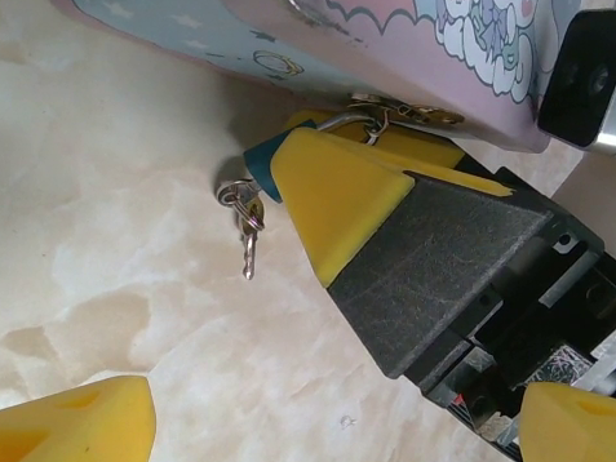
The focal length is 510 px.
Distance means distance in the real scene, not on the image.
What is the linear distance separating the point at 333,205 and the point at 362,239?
0.011 m

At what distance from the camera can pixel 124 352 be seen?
0.154 metres

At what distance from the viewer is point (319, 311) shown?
22.8 cm

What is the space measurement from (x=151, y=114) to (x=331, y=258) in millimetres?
68

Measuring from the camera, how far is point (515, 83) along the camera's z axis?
152 millimetres

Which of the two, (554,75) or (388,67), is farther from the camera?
(554,75)

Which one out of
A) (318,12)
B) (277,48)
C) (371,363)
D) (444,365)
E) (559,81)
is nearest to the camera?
(318,12)

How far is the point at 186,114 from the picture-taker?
15.5 centimetres

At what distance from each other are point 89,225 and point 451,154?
4.31 inches

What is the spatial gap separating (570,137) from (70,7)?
0.472 feet

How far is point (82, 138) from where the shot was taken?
0.434 ft

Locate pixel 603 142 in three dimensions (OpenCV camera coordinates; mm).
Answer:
(86, -26, 143)

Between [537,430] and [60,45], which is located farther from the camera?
[60,45]

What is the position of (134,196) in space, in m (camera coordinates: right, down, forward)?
(-0.049, -0.010, 0.147)

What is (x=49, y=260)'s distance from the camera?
0.434ft

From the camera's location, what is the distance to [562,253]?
129mm

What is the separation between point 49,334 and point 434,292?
10.0cm

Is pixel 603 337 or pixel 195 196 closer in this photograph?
pixel 603 337

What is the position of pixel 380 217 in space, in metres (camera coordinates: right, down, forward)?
(0.017, -0.003, 0.120)

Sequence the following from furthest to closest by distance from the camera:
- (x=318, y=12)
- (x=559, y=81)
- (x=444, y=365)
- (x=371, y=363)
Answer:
(x=371, y=363)
(x=559, y=81)
(x=444, y=365)
(x=318, y=12)

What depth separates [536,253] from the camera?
0.433ft

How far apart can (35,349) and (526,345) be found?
128 millimetres

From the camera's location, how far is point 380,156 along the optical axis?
12.8cm
